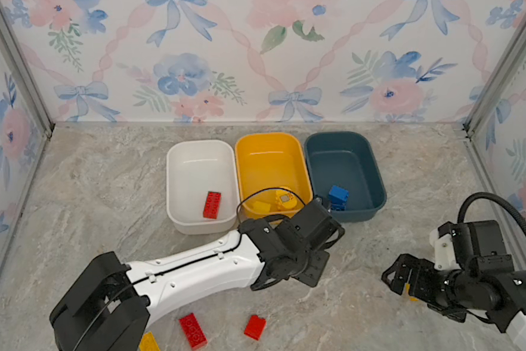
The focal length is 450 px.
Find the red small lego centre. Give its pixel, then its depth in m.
(255, 325), 0.881 m
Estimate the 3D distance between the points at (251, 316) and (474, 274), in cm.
42.6
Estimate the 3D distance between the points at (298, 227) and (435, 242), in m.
0.28
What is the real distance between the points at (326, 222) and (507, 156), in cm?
72.9
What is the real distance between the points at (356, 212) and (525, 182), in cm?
41.3
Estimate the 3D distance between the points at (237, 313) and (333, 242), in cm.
31.4
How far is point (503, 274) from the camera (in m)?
0.57
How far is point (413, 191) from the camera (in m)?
1.10
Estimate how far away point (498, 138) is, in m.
1.19
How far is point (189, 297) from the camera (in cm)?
52.0
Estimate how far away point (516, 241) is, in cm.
106.0
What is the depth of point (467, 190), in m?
1.10
